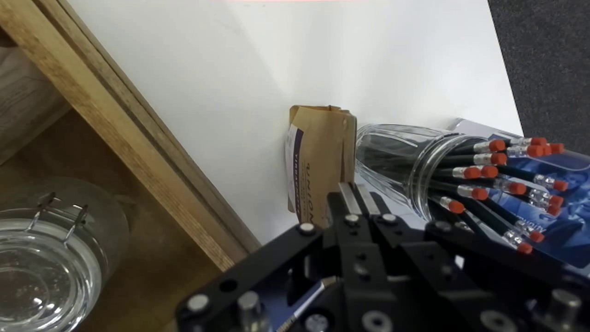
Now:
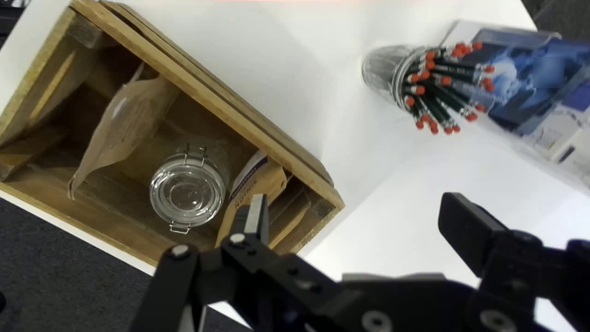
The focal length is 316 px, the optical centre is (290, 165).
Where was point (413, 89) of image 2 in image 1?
[464, 189]
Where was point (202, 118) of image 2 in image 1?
[102, 156]
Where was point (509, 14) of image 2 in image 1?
[507, 127]
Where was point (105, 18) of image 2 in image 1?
out of view
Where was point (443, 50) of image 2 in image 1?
[506, 143]
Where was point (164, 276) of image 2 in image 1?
on the gripper
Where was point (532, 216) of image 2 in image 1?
out of view
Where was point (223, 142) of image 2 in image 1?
[127, 199]
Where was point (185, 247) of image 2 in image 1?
on the gripper
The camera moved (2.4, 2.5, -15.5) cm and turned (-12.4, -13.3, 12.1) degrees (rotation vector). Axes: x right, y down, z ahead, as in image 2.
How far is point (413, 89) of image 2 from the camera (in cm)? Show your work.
In image 1: (464, 189)
Lens distortion: small
Without the rotation = (464, 189) rotated by (12.4, 13.3, -12.1) degrees = (575, 65)
Parallax in x = 575 - 413 = 162 px
Pixels from centre = 575 - 290 = 285 px
Depth = (focal length · move right - pixels from centre · move ahead) / parallax = (316 · 2.4 - 285 · (-15.5)) / 162 = (758.4 - (-4417.5)) / 162 = 5175.9 / 162 = 31.9 cm
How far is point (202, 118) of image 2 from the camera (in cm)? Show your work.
In image 1: (102, 156)
Lens distortion: small
Without the rotation = (102, 156) rotated by (12.4, 13.3, -12.1) degrees = (183, 120)
Parallax in x = 183 - 202 = -19 px
Pixels from centre = 183 - 290 = -107 px
Depth = (focal length · move right - pixels from centre · move ahead) / parallax = (316 · 2.4 - (-107) · (-15.5)) / (-19) = (758.4 - 1658.5) / (-19) = -900.1 / (-19) = 47.4 cm
